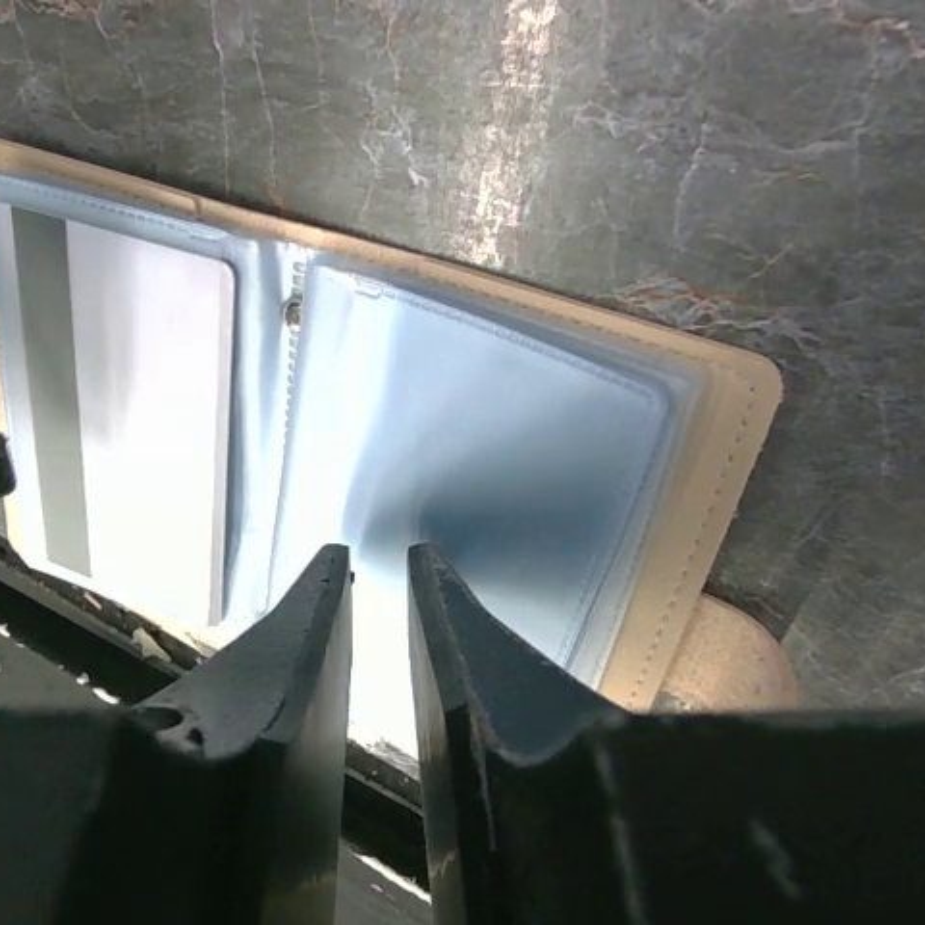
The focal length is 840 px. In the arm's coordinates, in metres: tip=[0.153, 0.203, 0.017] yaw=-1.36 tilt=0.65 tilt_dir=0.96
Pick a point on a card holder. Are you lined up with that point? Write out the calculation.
Card holder: pixel (413, 403)
Going straight down, the gripper lands at: (404, 539)
Offset right in the image ≈ 0.002 m
Offset up in the image ≈ 0.027 m
Image right, in the arm's axes = (cos(yaw), sin(yaw)) = (cos(-1.36), sin(-1.36)) = (0.209, -0.978)
Image up, in the arm's axes = (-sin(yaw), cos(yaw)) = (0.978, 0.209)
Move = offset right × image right + offset up × image up = 0.002 × (0.209, -0.978) + 0.027 × (0.978, 0.209) = (0.027, 0.004) m
Goal = tip + move = (0.153, 0.203) + (0.027, 0.004) = (0.180, 0.207) m
Length of the move = √(0.027² + 0.004²) = 0.027 m
Lined up (within 0.02 m)? 0.027 ≥ 0.02, so no
